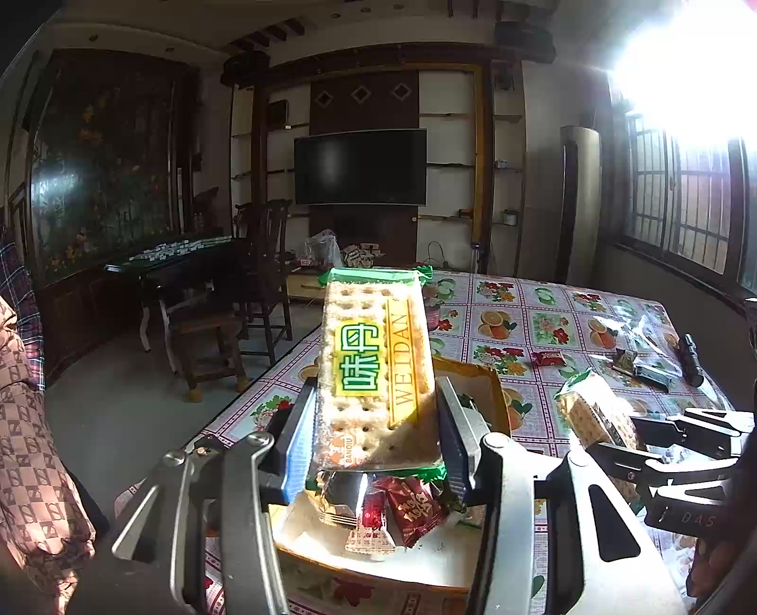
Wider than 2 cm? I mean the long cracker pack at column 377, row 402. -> yep
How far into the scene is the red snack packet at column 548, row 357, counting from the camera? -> I'd estimate 43.2 cm.
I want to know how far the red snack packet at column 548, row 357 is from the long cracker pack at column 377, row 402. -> It's about 44.3 cm.
